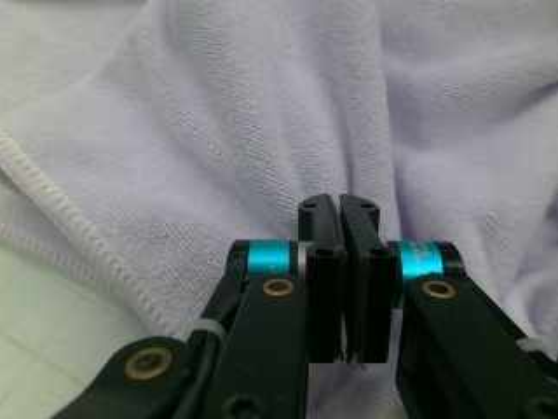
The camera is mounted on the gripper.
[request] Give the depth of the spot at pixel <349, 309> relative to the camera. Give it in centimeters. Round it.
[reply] 9 centimeters.
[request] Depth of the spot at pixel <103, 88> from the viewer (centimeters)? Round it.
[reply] 14 centimeters.
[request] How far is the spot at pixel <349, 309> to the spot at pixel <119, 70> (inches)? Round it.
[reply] 5 inches.
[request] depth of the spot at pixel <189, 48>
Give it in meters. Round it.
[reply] 0.13 meters.
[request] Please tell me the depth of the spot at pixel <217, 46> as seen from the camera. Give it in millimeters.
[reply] 130 millimeters.
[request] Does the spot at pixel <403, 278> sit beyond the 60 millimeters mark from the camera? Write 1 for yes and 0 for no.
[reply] 1
